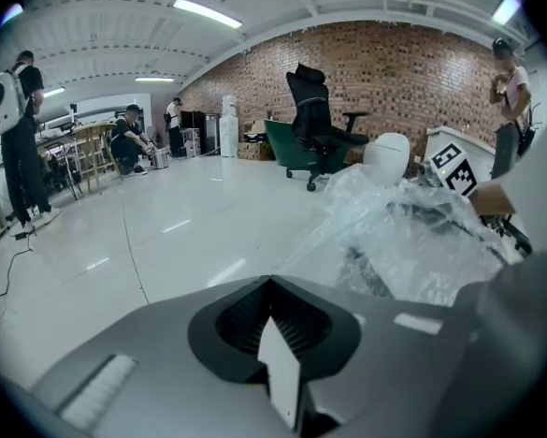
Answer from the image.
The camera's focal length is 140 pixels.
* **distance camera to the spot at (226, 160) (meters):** 2.32
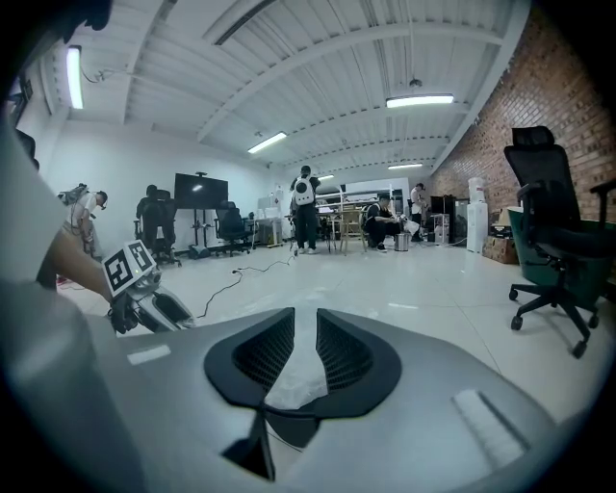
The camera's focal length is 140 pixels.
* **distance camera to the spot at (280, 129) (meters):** 2.99
